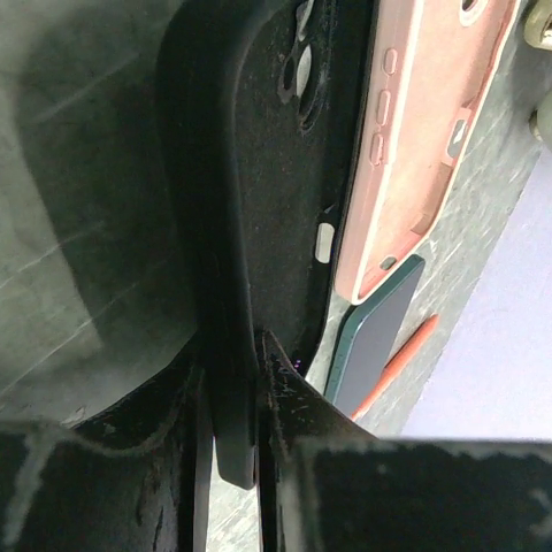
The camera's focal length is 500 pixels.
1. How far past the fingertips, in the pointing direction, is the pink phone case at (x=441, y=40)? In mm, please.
~87 mm.
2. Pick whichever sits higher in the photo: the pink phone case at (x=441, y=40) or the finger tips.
The pink phone case at (x=441, y=40).
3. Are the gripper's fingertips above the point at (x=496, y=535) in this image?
Yes.
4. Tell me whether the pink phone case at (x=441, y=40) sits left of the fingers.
No.
